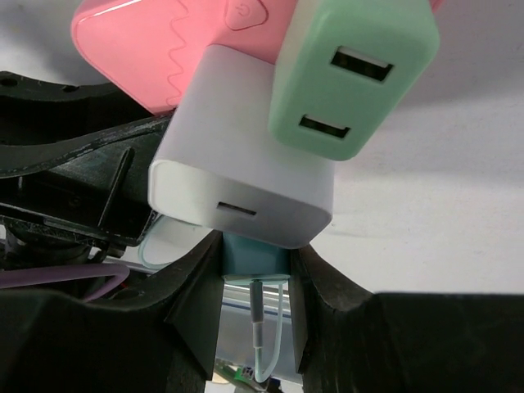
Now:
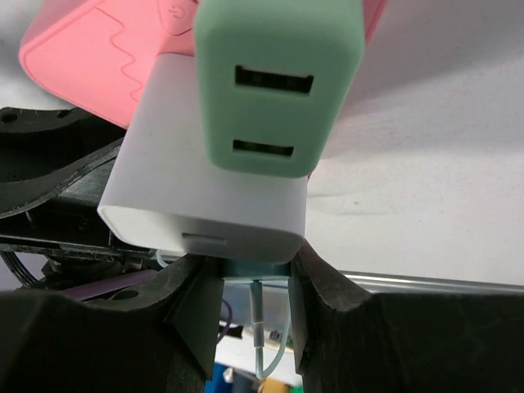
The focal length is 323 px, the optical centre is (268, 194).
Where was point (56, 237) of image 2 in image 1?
[43, 210]
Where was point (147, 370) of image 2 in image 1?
on the gripper
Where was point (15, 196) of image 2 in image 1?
[14, 160]
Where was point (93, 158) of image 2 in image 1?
[111, 133]
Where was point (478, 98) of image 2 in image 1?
[458, 145]
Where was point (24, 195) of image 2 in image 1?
[26, 160]
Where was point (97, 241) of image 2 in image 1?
[87, 220]
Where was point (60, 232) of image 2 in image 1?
[50, 206]
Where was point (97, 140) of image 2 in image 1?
[103, 122]
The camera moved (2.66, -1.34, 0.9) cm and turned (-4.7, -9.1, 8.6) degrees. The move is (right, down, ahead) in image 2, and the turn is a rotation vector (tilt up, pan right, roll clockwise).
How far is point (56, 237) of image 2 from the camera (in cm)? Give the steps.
Same point in image 1: (43, 210)
Lens distortion: small
With the camera's turn undone = (43, 210) rotated by (4.7, 9.1, -8.6) degrees = (115, 210)
Disparity in x = 115 - 56 = 59 px
Pixels from centre = 115 - 268 = -153 px
Depth = (focal length * move right - pixels from centre * move ahead) / disparity = (323 * 2.66 - (-153) * 0.9) / 59 = (859.18 - (-137.7)) / 59 = 996.88 / 59 = 16.9 cm
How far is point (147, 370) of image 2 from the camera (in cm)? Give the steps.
Same point in image 1: it moves with the camera, so can't triangulate
Estimated depth: about 6.5 cm
